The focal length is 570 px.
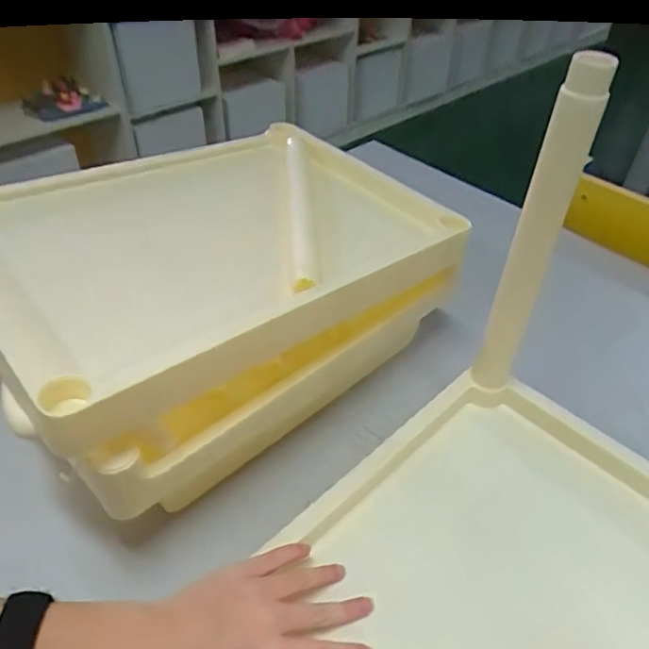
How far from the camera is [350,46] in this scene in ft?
8.759

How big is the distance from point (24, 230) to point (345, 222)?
1.182 ft

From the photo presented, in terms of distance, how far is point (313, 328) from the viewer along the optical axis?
1.651ft

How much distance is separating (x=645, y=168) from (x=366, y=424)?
2.316 m

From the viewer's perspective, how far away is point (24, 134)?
76.27 inches

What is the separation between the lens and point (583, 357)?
2.525 ft

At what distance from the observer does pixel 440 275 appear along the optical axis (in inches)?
24.92

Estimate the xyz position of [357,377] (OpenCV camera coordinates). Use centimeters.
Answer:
(3.8, 6.3, 67.3)

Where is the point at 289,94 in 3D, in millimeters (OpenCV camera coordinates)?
(-166, -1078, 2688)

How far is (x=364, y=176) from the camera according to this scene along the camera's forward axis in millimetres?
711

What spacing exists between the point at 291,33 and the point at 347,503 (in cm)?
239.1

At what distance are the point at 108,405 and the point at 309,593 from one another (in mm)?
187

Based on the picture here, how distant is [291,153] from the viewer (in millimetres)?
768

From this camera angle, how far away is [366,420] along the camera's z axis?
65.6cm

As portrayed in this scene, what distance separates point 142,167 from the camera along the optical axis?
0.663m

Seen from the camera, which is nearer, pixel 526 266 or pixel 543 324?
pixel 526 266

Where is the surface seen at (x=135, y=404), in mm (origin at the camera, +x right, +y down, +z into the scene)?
(-132, 56, 400)

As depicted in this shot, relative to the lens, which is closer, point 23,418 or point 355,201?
point 23,418

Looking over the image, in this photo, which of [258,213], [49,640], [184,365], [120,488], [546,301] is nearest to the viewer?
[49,640]

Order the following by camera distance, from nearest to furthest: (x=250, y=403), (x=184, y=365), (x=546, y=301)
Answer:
1. (x=184, y=365)
2. (x=250, y=403)
3. (x=546, y=301)

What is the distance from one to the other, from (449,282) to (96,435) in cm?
46.0

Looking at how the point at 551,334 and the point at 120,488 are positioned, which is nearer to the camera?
the point at 120,488

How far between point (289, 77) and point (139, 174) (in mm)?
2136
